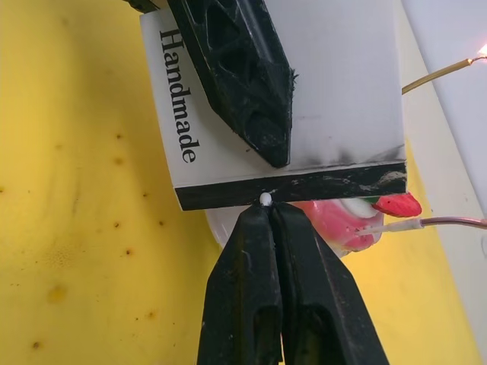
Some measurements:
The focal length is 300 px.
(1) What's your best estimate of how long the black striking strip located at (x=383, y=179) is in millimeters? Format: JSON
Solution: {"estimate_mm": 78}
